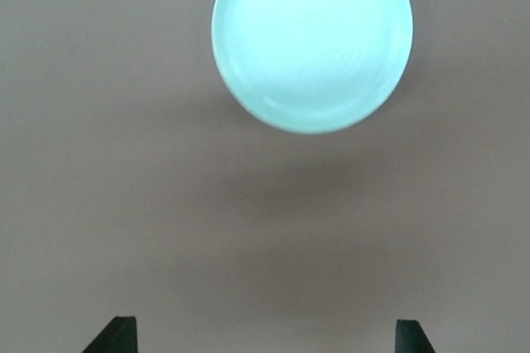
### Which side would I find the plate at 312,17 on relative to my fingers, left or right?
Right, no doubt.

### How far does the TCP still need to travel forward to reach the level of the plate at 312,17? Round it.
Estimated 25 centimeters.

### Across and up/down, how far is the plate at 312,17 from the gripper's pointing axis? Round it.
Move 3 centimeters right and 17 centimeters up.

